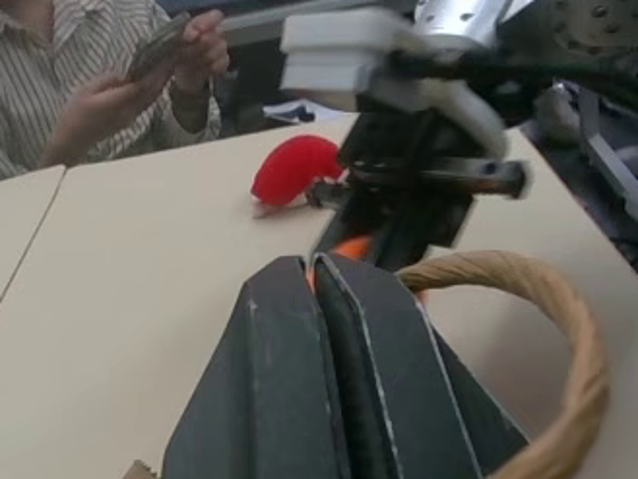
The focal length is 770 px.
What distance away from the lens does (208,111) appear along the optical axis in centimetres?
107.1

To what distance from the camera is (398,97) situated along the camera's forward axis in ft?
0.988

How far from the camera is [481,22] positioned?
325 mm

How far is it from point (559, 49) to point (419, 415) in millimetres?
309

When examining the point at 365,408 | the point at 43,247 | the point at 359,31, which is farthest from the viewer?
the point at 43,247

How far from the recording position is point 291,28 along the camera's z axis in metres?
0.296

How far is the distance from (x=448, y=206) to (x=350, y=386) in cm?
26.7

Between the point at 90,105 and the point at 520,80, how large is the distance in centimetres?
68.3

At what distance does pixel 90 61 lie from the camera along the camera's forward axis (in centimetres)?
103.9

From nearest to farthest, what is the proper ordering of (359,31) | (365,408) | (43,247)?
1. (365,408)
2. (359,31)
3. (43,247)

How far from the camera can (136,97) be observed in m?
0.906

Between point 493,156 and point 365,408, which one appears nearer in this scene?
point 365,408

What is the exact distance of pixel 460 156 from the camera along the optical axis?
0.328 m

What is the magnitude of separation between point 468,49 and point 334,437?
275 mm

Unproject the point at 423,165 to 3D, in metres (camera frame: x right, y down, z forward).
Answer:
(0.042, -0.031, 0.321)

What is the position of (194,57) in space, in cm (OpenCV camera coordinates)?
(-15.3, -22.5, 92.1)

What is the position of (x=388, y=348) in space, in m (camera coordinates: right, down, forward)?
(0.006, 0.010, 0.072)

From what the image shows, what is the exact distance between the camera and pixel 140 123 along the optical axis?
105.9 cm

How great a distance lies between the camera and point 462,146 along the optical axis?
0.331 meters

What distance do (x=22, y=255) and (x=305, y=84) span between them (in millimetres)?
414

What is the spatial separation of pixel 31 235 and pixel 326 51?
44.8cm
